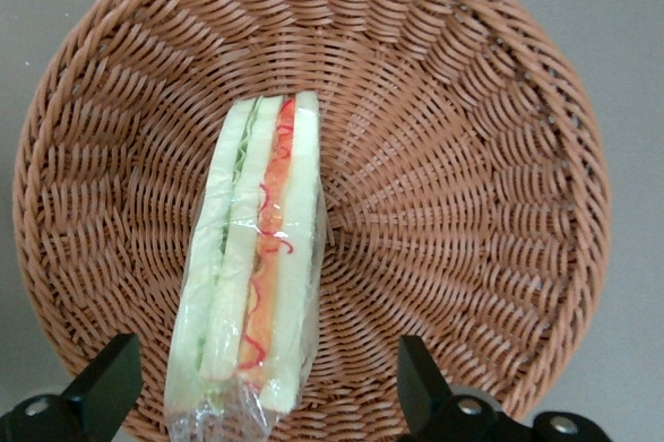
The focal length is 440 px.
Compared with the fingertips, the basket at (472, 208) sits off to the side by 106 mm right.
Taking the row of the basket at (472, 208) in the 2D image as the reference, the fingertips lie below it.
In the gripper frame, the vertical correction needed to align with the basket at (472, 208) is 34 mm up.
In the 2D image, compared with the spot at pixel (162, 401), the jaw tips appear higher.
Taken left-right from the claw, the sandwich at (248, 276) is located 10 mm left.
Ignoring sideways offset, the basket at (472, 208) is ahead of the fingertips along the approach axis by 87 mm.
